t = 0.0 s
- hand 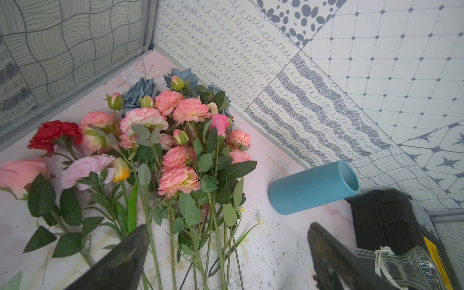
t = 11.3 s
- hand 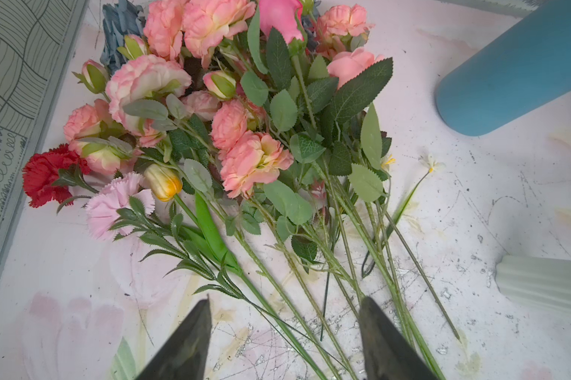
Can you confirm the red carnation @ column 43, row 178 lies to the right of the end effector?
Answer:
No
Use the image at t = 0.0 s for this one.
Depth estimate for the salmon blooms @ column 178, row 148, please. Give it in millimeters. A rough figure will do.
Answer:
328mm
